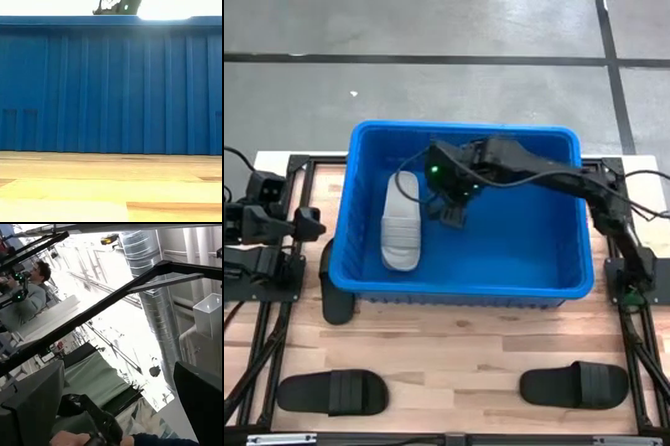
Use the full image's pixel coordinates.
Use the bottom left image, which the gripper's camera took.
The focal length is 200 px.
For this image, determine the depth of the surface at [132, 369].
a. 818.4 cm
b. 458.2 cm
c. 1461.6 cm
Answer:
b.
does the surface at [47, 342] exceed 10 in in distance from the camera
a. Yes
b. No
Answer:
a.
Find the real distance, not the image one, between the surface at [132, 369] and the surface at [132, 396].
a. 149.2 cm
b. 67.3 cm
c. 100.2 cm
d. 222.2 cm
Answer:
d.
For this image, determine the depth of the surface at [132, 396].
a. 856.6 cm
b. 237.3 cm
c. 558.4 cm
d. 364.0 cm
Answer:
b.
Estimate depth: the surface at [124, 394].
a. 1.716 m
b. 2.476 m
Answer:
b.
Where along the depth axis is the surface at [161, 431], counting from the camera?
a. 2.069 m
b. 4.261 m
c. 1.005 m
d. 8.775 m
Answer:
a.
